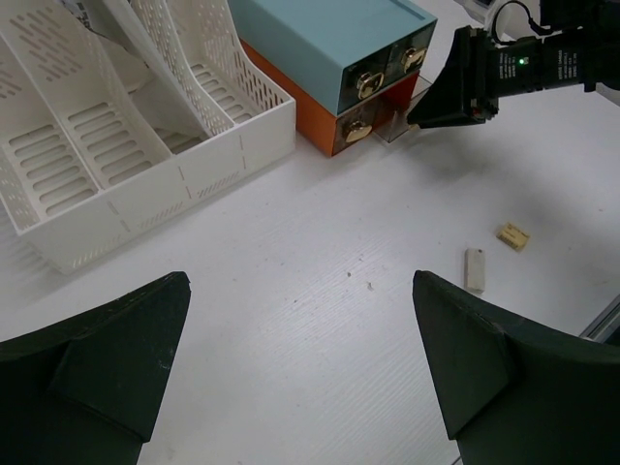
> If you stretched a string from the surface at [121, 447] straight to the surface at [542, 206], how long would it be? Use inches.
The distance separating the surface at [121, 447] and the surface at [542, 206] is roughly 22 inches.
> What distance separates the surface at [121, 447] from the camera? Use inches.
By my estimate, the surface at [121, 447] is 4 inches from the camera.
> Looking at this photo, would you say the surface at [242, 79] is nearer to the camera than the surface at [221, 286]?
No.
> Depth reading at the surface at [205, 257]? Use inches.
The surface at [205, 257] is at a depth of 17 inches.
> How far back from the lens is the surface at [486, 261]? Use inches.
Along the camera's viewing axis, the surface at [486, 261] is 18 inches out.
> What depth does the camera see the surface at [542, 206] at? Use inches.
The distance between the camera and the surface at [542, 206] comes out to 20 inches.
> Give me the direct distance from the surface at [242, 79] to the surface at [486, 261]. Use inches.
The direct distance between the surface at [242, 79] and the surface at [486, 261] works out to 16 inches.
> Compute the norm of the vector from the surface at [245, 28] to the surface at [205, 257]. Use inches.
Going straight from the surface at [245, 28] to the surface at [205, 257] covers 12 inches.
